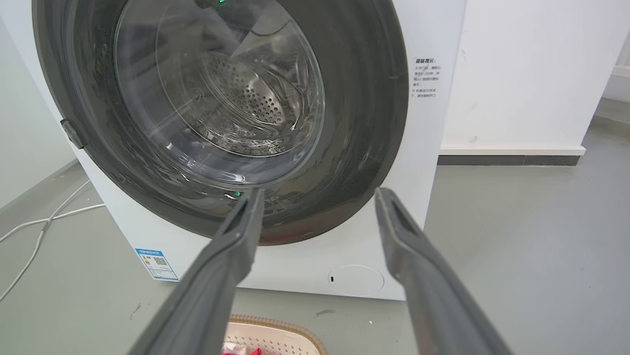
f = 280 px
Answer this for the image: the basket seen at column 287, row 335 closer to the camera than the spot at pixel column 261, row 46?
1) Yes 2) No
2
